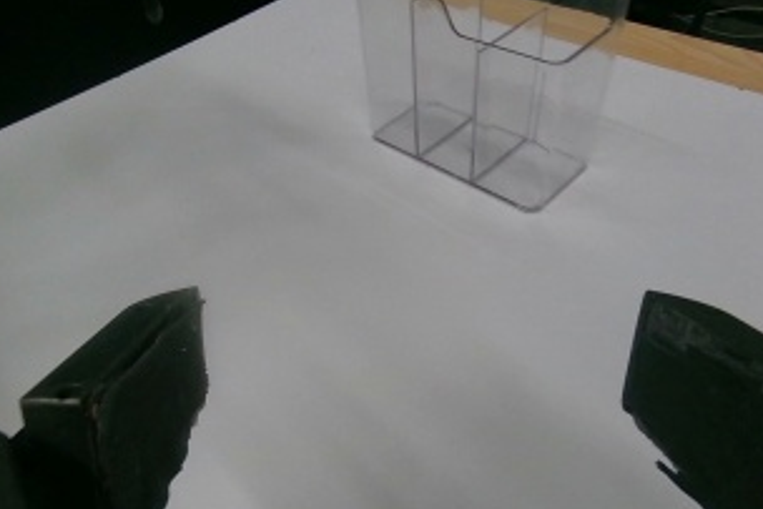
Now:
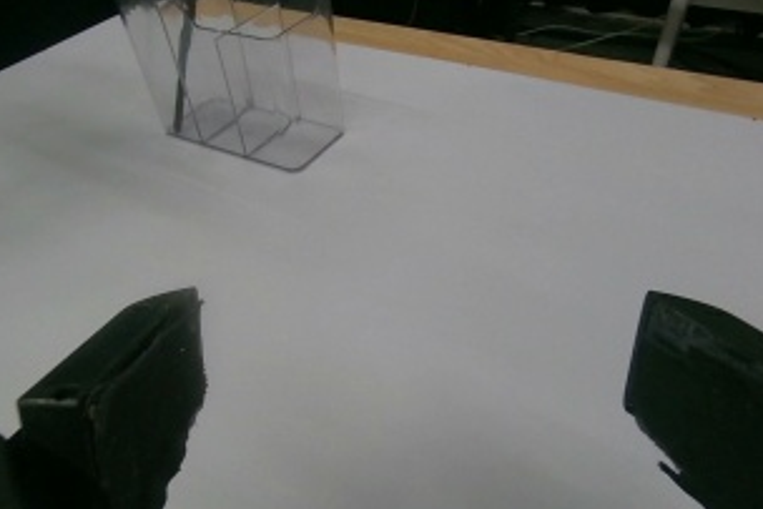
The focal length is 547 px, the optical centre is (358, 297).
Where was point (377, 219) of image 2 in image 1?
[639, 293]
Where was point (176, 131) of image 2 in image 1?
[384, 137]
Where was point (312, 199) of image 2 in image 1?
[552, 251]
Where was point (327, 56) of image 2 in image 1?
[600, 79]
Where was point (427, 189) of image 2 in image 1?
[702, 260]
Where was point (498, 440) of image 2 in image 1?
out of view
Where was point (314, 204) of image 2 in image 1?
[556, 259]
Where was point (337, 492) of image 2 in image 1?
out of view
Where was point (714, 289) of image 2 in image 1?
out of view
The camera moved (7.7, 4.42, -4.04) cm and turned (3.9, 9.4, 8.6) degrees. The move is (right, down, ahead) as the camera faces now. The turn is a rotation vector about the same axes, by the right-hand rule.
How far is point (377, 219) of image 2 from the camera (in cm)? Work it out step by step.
Match in image 1: (639, 293)
Lens distortion: small
Corrected for the turn = (639, 293) rotated by (-3.9, -9.4, -8.6) degrees = (533, 296)
Shift in x = 533 - 377 = 156 px
Pixels from centre = 533 - 358 = 175 px
Depth = (focal length * move right - pixels from centre * move ahead) / shift = (547 * 7.7 - 175 * (-4.04)) / 156 = (4211.9 - (-707)) / 156 = 4918.9 / 156 = 31.5 cm
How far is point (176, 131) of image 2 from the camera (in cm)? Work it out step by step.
Match in image 1: (384, 137)
Lens distortion: small
Corrected for the turn = (384, 137) rotated by (-3.9, -9.4, -8.6) degrees = (273, 180)
Shift in x = 273 - 176 = 97 px
Pixels from centre = 273 - 358 = -85 px
Depth = (focal length * move right - pixels from centre * move ahead) / shift = (547 * 7.7 - (-85) * (-4.04)) / 97 = (4211.9 - 343.4) / 97 = 3868.5 / 97 = 39.9 cm
